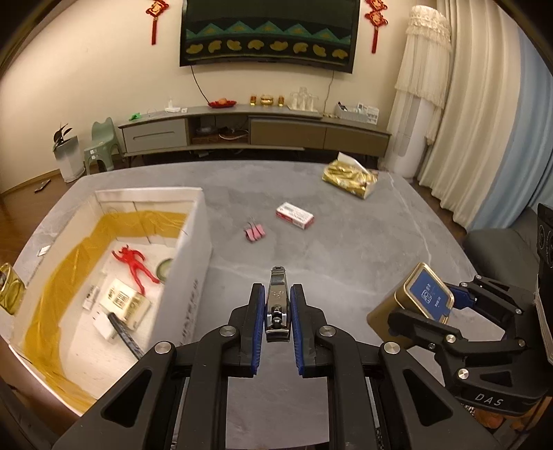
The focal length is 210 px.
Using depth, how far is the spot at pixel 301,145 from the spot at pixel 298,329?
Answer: 163.8 cm
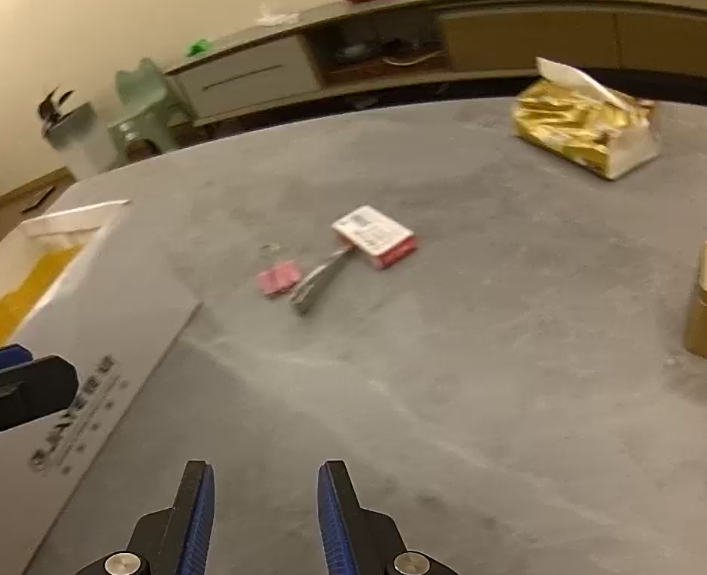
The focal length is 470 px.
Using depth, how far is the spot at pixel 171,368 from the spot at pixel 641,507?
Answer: 35.0 cm
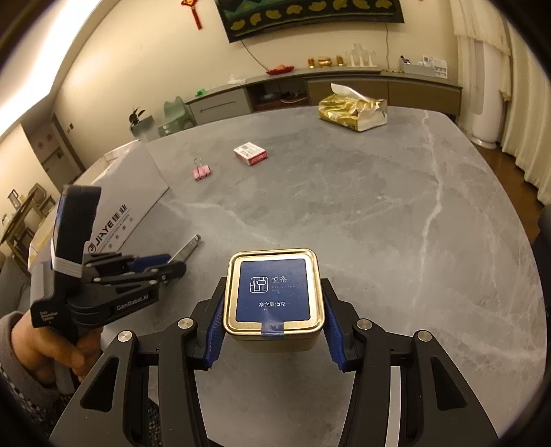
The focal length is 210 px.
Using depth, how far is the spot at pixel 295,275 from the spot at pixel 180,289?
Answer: 16.9 cm
